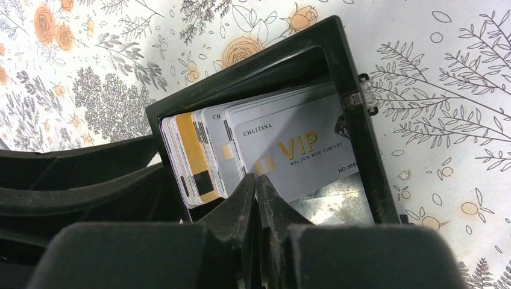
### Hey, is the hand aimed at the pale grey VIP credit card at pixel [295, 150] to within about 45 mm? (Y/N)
Y

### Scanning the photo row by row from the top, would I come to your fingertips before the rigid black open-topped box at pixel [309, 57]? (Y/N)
N.

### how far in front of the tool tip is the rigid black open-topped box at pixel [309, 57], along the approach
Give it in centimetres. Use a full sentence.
The fingertips would draw level with the rigid black open-topped box at pixel [309, 57] after a forward move of 2.4 cm.

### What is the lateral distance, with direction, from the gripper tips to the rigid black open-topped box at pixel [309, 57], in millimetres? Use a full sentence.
Lining my fingers up with the rigid black open-topped box at pixel [309, 57] takes a sideways move of 24 mm right.

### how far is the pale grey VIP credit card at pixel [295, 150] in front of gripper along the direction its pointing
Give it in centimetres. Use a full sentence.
The axial distance from the jaws to the pale grey VIP credit card at pixel [295, 150] is 1.3 cm.

